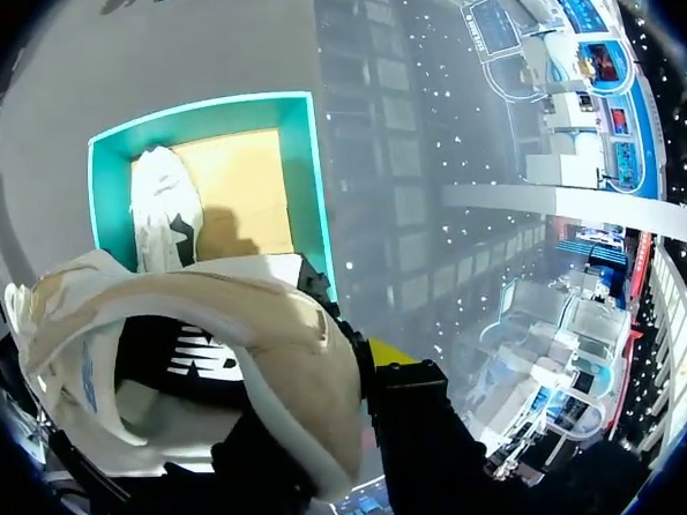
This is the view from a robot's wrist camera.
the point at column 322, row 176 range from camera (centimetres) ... 42.5
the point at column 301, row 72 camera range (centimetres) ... 36.5
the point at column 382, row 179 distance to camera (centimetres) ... 48.5
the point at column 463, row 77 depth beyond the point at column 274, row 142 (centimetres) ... 15.5
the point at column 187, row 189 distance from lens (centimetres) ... 29.2
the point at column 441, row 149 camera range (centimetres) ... 53.7
